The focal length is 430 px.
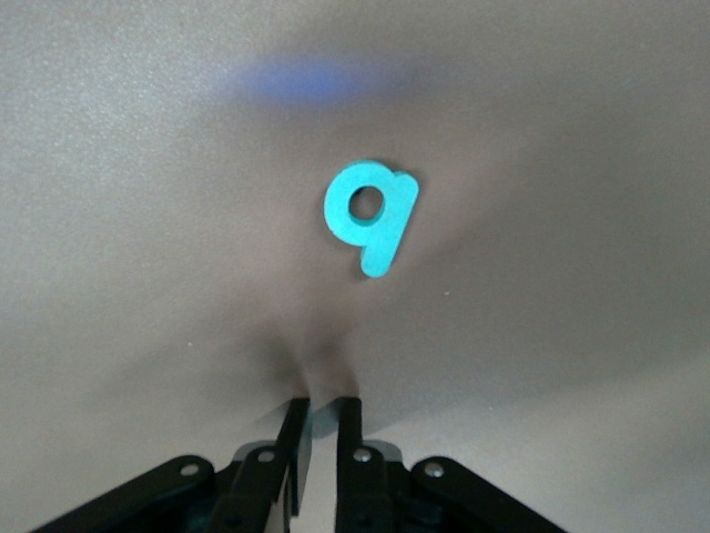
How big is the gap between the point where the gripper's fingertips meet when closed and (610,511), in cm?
13.4

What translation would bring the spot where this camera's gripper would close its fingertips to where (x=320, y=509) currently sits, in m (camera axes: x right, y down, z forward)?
(-0.005, 0.041, 0.014)

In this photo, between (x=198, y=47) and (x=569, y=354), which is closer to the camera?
(x=198, y=47)

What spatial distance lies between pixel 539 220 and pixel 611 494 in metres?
0.134

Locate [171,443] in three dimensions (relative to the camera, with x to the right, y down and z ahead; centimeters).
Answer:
(-7.0, 6.6, 16.0)

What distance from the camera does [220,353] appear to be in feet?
0.480

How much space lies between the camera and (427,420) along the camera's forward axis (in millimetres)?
162

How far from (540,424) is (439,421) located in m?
0.040

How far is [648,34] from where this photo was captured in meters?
0.116

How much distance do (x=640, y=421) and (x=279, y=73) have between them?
18.3 cm

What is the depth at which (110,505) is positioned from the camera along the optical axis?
97 mm

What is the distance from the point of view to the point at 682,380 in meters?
0.162

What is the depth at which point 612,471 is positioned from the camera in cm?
17.8

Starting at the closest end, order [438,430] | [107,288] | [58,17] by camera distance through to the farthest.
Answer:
[58,17] < [107,288] < [438,430]

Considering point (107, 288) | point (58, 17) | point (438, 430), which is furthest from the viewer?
point (438, 430)

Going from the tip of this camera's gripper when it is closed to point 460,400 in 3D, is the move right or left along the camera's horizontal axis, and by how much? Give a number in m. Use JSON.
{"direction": "right", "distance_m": 0.049}

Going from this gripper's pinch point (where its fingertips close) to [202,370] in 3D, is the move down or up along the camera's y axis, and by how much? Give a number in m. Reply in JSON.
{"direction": "up", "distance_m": 0.024}

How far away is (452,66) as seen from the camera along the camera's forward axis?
4.57 inches

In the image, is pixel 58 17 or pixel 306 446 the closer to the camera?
pixel 58 17

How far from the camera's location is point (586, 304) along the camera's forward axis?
0.147m

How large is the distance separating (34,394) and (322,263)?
0.113 m

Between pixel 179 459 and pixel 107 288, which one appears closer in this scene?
pixel 179 459

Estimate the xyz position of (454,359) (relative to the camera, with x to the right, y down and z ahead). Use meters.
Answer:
(0.034, 0.032, 0.152)

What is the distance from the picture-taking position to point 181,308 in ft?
0.457

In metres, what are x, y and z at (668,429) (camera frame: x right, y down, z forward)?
(0.125, 0.065, 0.171)

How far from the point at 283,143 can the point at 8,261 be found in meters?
0.093
